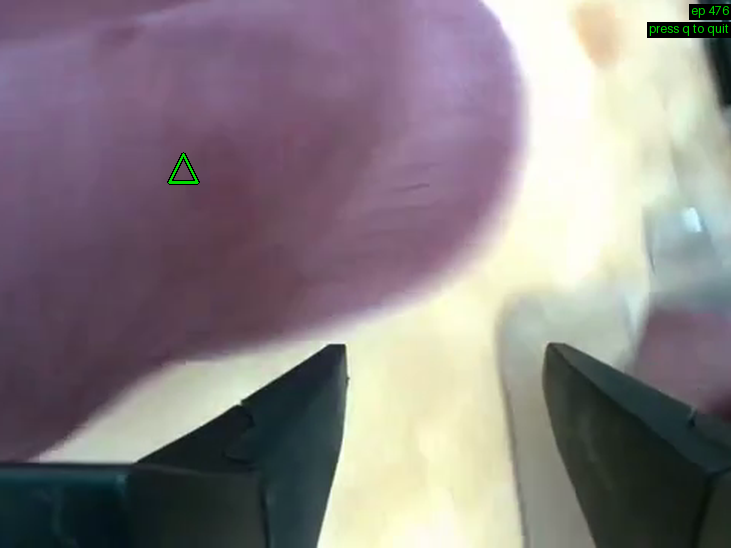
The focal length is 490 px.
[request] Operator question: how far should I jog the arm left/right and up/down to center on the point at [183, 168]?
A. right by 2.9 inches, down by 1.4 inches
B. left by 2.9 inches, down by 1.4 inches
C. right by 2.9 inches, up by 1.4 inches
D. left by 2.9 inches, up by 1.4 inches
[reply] D. left by 2.9 inches, up by 1.4 inches
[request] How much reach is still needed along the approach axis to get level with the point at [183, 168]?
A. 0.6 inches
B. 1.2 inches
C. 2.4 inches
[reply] C. 2.4 inches
